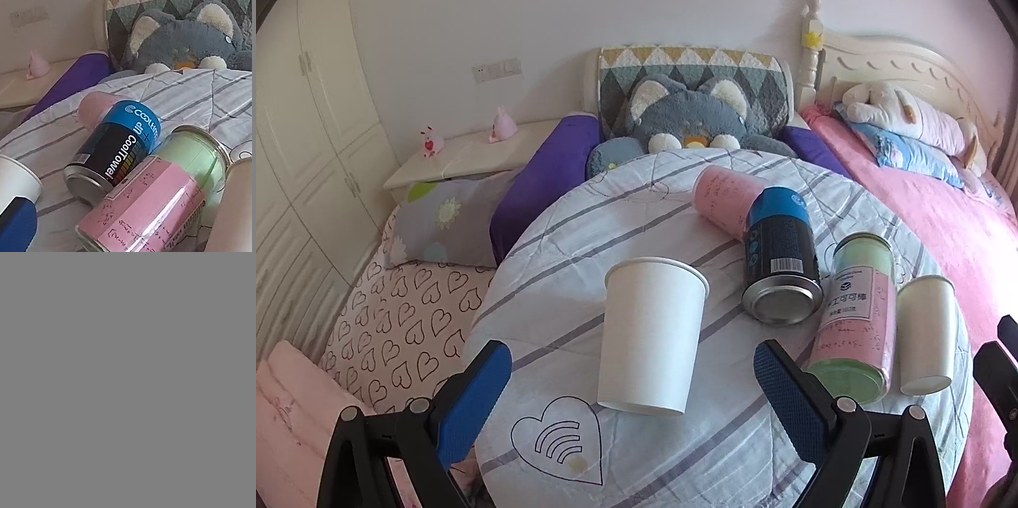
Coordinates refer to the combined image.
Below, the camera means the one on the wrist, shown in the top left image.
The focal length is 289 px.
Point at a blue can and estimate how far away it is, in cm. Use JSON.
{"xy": [116, 154], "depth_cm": 26.5}
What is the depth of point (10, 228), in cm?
8.5
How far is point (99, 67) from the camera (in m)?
1.04
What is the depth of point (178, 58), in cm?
92.5
